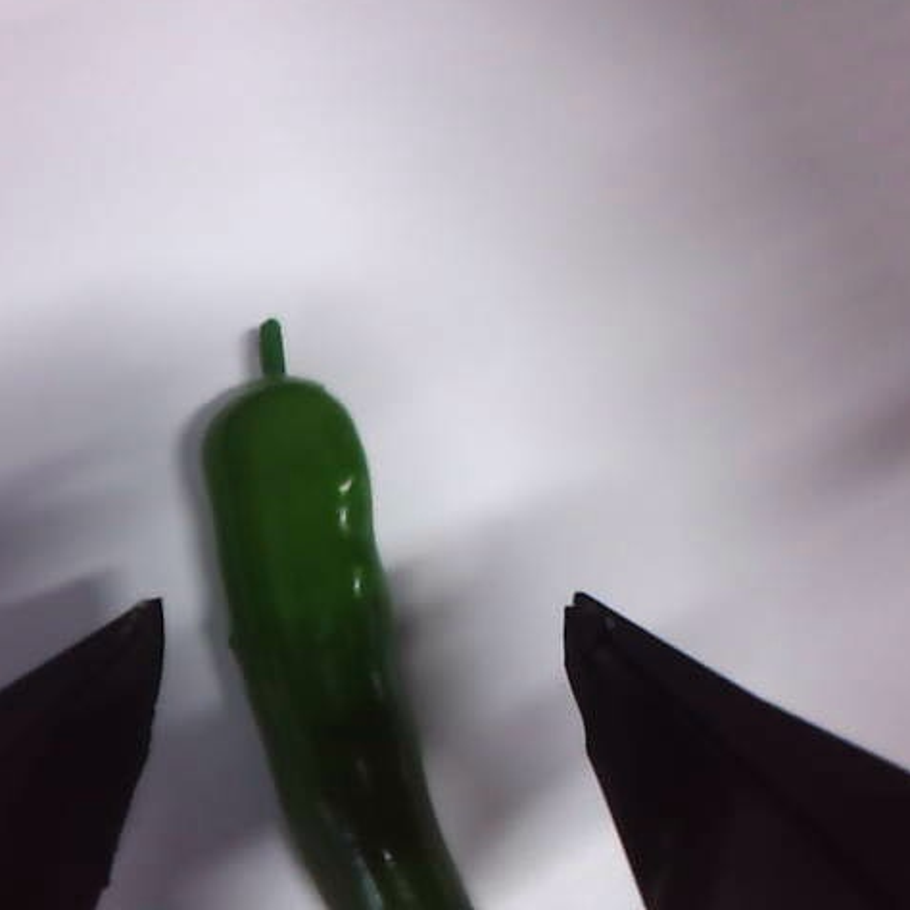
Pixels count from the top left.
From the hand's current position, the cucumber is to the left.
